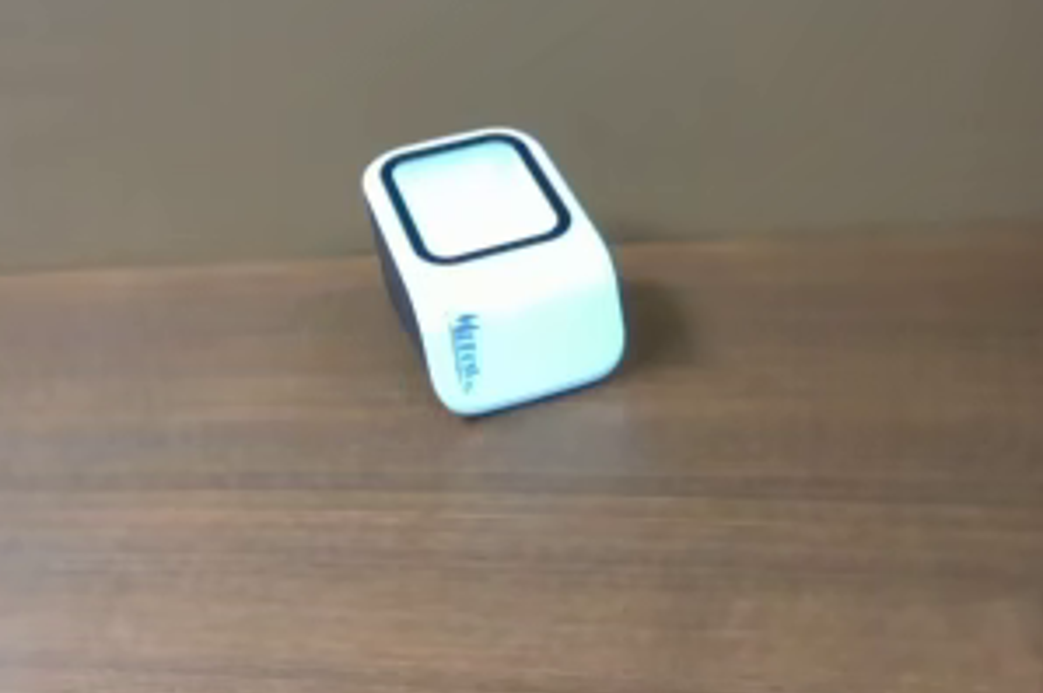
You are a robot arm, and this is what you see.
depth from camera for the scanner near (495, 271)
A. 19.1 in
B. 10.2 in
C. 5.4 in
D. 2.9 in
A
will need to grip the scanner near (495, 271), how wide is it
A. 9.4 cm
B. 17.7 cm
A
